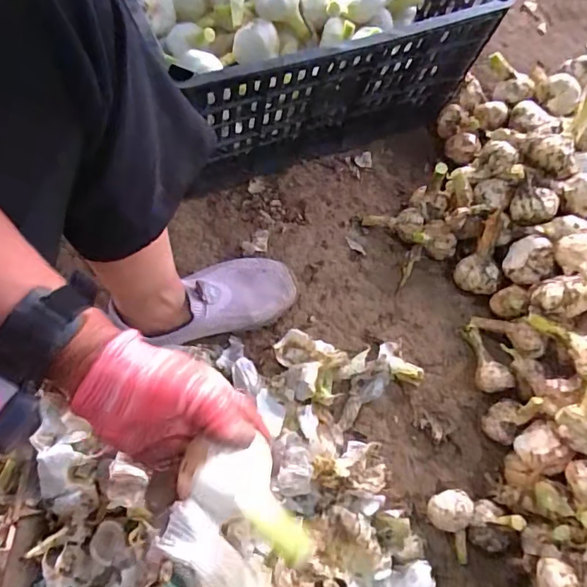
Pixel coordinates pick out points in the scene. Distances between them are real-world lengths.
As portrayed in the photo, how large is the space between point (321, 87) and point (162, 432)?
43.3 centimetres

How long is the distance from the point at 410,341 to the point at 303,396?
15.8 cm

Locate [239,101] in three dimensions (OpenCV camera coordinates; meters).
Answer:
(-0.060, -0.213, 0.529)

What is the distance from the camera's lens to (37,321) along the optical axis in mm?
284

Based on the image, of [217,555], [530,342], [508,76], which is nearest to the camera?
[217,555]

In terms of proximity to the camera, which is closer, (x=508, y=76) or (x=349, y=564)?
(x=349, y=564)

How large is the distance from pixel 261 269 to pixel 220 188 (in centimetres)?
15.2

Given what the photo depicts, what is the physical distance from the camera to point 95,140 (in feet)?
1.24

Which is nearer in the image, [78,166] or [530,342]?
[78,166]

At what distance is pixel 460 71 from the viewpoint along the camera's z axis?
653 millimetres

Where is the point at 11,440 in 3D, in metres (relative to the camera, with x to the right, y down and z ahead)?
(-0.160, 0.082, 0.282)

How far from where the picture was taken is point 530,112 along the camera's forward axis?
0.69 m

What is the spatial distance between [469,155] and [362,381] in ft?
1.21

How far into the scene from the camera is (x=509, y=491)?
0.56 metres

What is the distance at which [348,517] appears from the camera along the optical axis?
1.772 ft

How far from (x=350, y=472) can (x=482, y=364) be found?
0.679ft

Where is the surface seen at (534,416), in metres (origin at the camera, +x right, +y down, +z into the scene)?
(0.267, 0.135, 0.557)

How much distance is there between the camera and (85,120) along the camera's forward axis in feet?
1.20

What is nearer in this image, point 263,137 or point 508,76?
point 263,137

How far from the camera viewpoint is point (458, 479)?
595 millimetres

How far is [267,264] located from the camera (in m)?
0.62

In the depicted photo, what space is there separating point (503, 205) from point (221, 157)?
1.217 ft

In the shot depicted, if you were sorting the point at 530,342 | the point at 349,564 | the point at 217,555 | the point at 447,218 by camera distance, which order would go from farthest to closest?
the point at 447,218
the point at 530,342
the point at 349,564
the point at 217,555
